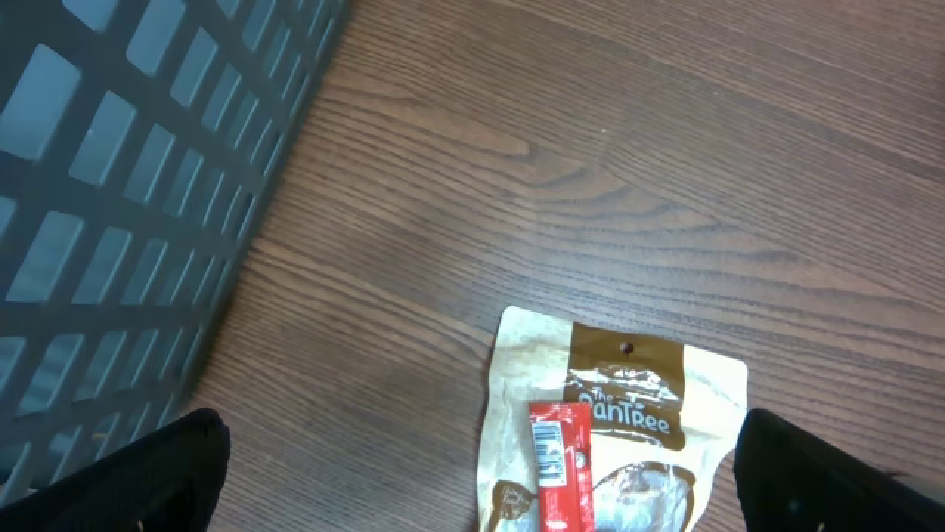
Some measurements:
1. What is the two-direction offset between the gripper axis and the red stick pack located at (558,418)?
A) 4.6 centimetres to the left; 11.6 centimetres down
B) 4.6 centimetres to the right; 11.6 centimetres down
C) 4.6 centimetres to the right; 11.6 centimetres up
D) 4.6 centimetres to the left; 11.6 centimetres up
B
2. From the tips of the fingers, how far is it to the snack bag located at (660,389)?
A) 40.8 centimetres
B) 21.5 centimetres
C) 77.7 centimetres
B
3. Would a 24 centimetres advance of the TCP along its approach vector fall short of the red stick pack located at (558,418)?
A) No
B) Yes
A
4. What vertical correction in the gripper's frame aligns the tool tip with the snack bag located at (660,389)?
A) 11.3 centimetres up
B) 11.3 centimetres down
B
